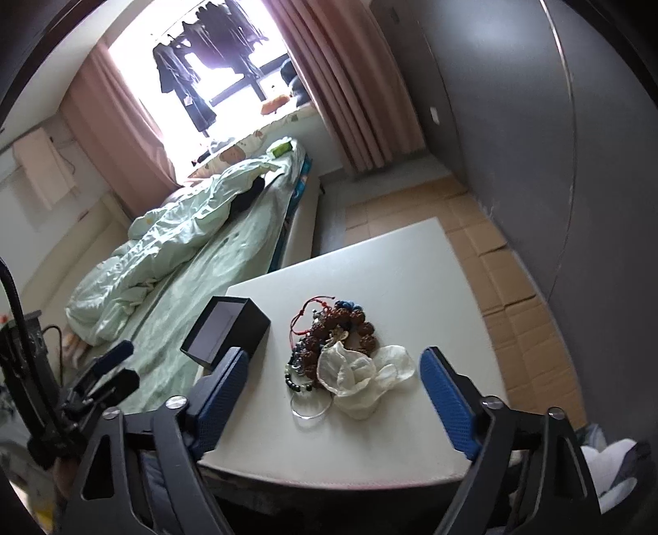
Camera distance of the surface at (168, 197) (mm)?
1587mm

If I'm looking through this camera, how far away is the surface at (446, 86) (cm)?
71.6cm

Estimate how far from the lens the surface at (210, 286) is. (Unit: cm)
56.9cm

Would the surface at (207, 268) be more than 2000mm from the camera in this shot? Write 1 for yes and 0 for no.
0

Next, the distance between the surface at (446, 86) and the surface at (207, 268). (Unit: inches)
44.2in

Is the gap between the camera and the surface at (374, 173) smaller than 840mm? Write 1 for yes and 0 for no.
0

